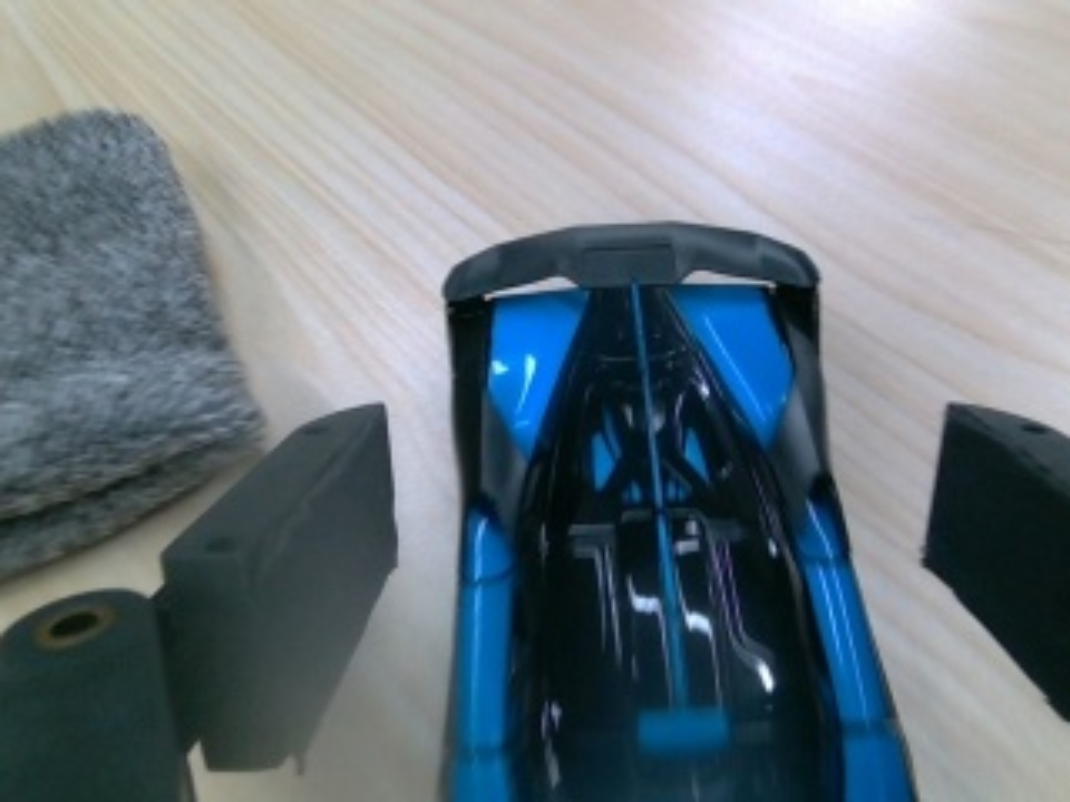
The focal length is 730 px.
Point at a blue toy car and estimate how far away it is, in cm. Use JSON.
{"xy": [670, 676], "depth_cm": 9.7}
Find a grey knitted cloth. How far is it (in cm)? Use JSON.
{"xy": [75, 409], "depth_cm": 13.0}
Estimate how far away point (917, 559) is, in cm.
13.9
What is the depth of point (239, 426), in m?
0.14
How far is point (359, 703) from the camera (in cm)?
12.5
